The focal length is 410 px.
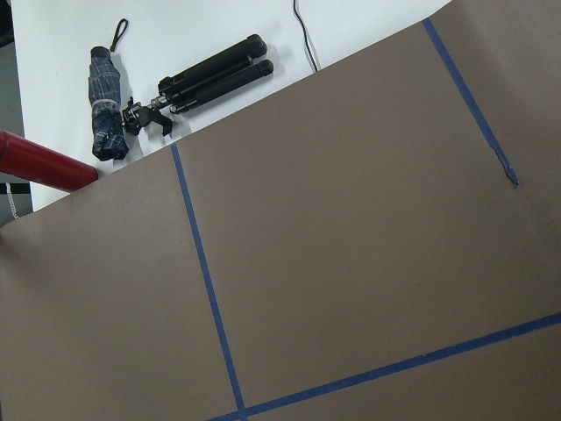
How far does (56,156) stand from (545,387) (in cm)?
73.7

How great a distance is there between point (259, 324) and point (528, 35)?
478 millimetres

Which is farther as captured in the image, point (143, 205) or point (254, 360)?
point (143, 205)

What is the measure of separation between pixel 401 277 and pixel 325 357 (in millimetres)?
130

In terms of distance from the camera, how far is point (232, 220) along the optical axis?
55.5 cm

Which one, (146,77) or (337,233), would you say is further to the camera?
(146,77)

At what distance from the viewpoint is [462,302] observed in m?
0.450

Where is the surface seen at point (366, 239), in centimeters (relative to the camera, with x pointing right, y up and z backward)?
(10.4, -3.2, -49.5)

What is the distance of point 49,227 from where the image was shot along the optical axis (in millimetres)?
647

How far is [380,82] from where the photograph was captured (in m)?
0.528

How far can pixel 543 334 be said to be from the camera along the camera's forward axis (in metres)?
0.421

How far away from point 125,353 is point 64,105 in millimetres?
536

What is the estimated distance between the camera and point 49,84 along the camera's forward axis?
2.793ft

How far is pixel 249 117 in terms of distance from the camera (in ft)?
1.896

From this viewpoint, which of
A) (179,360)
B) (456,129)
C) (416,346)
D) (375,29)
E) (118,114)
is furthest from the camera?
(118,114)

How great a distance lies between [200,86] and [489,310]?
0.552m

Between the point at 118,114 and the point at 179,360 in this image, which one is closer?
the point at 179,360

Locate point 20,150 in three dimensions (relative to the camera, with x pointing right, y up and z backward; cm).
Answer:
(-40.1, 9.6, -62.7)

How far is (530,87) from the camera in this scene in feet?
1.546

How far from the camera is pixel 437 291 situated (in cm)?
46.0

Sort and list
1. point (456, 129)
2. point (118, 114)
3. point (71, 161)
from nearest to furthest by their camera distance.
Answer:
point (456, 129) → point (71, 161) → point (118, 114)

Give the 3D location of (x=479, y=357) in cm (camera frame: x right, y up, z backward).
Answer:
(21.2, -15.4, -43.5)

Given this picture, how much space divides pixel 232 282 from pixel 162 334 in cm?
12.2
